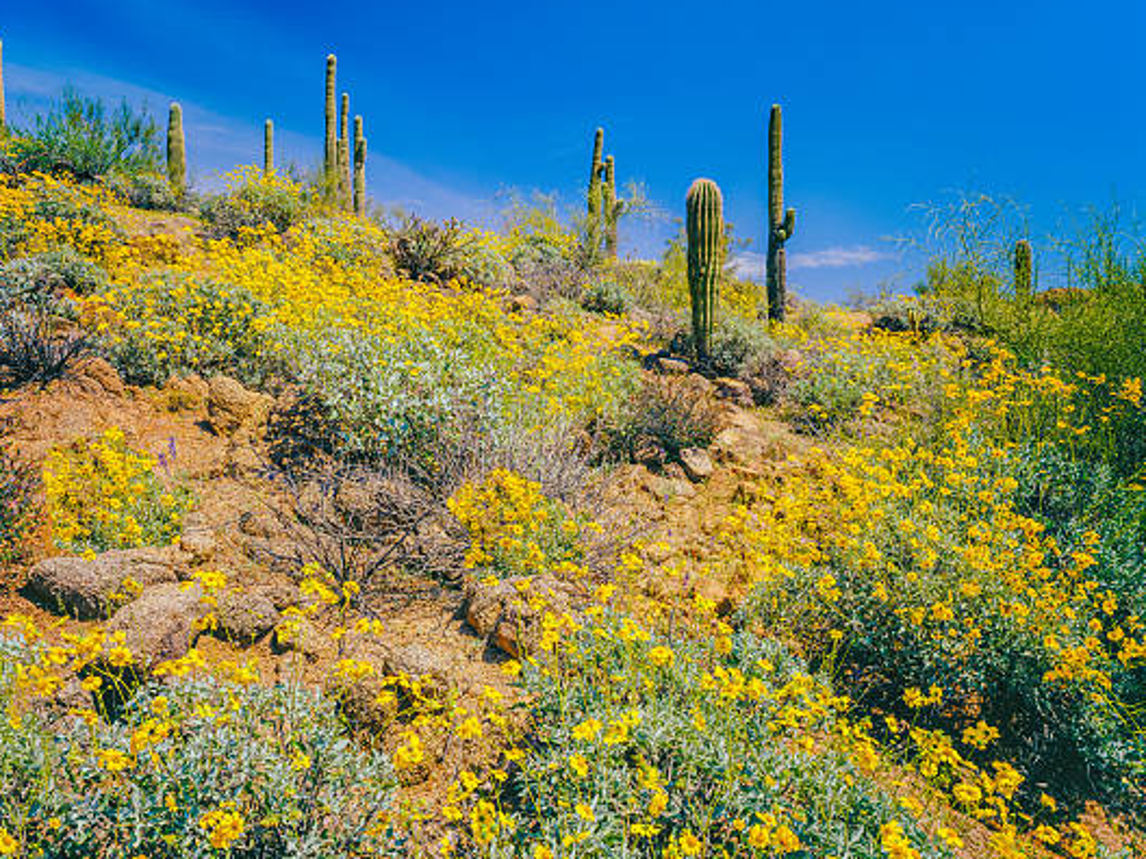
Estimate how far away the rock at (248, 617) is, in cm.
323.2
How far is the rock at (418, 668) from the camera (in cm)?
288.7
